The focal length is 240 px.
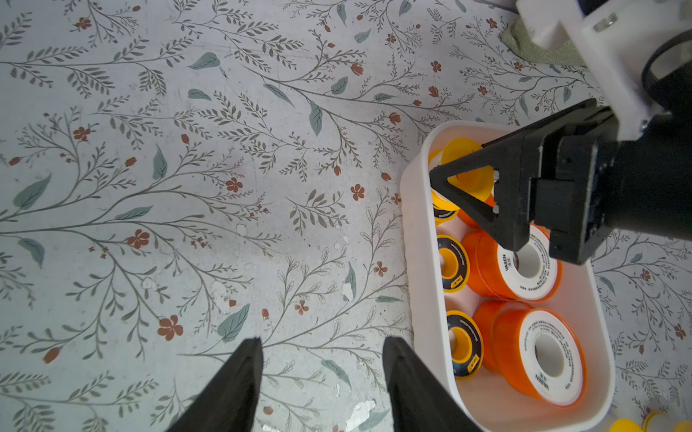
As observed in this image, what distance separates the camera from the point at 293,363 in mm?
209

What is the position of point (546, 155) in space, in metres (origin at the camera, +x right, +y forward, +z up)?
(0.123, 0.136, 0.031)

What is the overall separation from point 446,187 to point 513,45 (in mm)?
310

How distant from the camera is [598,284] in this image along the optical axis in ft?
0.96

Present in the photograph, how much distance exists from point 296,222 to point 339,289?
0.07 metres

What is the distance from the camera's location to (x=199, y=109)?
24.2cm

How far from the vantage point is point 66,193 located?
20.3 centimetres

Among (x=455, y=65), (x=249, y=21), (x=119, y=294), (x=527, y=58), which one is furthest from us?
(x=527, y=58)

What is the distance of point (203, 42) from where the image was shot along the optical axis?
0.847 ft

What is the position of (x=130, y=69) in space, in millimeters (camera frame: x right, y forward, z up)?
(-194, 237, 133)

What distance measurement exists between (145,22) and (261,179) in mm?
198

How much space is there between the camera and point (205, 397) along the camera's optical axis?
0.06m

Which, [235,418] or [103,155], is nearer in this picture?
[235,418]

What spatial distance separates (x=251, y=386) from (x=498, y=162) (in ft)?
0.56

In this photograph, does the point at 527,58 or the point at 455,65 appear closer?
the point at 455,65

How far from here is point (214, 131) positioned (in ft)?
0.79

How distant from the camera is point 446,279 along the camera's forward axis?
0.24m
